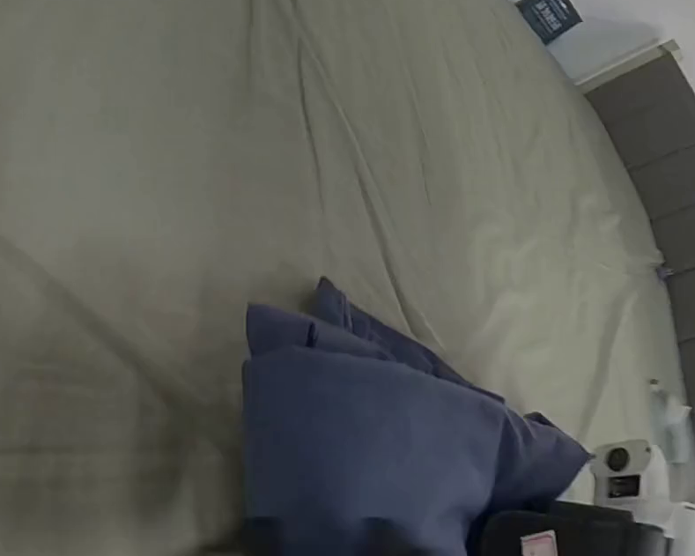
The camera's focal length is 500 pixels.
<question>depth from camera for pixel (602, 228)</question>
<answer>28.9 inches</answer>
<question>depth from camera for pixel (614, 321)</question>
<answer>24.7 inches</answer>
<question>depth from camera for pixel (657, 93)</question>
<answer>45.5 inches</answer>
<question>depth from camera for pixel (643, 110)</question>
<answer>46.2 inches</answer>
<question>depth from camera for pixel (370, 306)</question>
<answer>9.1 inches</answer>
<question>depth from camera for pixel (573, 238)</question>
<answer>22.7 inches</answer>
